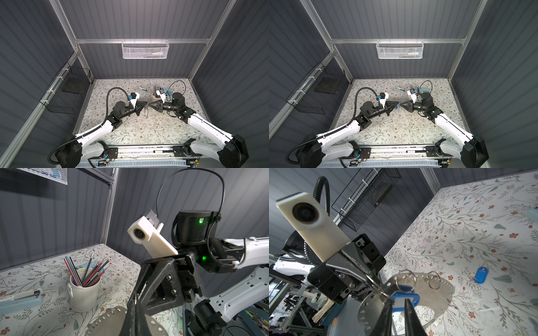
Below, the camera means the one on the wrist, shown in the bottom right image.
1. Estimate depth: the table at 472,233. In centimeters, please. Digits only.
34.5
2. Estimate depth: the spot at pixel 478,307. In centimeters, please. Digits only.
23.7
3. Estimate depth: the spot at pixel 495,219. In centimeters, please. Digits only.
31.6
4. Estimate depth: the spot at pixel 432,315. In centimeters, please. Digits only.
29.5
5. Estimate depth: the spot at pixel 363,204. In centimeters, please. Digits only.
57.6
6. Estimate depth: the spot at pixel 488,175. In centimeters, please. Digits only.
45.2
